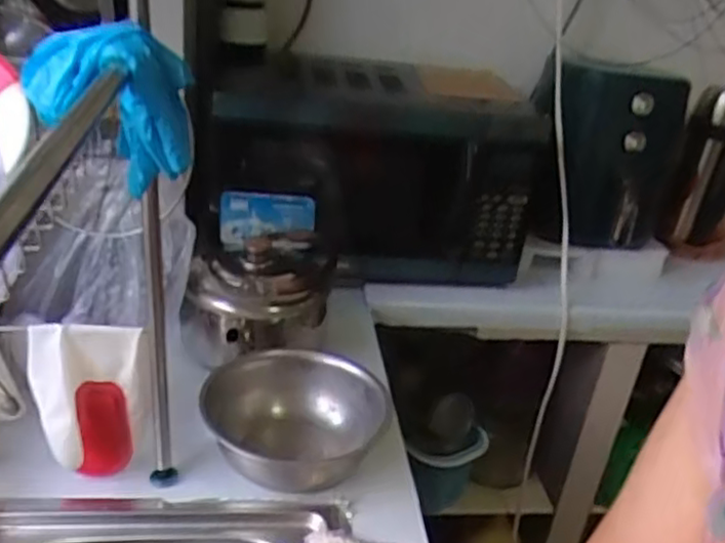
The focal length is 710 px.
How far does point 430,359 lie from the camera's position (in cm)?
125.5

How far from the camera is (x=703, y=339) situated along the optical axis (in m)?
0.304

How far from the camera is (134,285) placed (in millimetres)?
826

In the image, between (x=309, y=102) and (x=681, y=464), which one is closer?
(x=681, y=464)

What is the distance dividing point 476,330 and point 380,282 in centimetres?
17.3

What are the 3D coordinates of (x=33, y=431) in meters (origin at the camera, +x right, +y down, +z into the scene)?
(-0.353, 0.172, 0.760)

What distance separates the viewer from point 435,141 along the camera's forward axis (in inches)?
39.41

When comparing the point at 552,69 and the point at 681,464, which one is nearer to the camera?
the point at 681,464

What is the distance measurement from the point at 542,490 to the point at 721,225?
61.1 centimetres

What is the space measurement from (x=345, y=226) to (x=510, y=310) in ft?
0.997

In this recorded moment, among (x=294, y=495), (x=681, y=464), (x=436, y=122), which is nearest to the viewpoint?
(x=681, y=464)

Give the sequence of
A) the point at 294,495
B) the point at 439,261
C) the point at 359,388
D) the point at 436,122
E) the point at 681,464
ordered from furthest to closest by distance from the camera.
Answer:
the point at 439,261 → the point at 436,122 → the point at 359,388 → the point at 294,495 → the point at 681,464

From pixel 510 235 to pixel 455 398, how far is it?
0.334 m

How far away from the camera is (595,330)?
1.163 m

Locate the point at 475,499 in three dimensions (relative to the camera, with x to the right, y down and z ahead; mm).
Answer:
(217, 440, 1370)

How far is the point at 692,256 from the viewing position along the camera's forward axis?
51.44 inches

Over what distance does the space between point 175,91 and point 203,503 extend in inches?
16.68

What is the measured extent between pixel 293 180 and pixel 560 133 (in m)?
0.459

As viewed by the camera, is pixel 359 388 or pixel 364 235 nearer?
pixel 359 388

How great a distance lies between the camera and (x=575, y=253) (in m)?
1.196

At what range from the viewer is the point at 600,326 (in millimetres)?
1168

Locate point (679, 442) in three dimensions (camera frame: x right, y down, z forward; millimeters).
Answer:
(140, 75, 315)

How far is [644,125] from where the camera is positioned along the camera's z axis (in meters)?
1.099
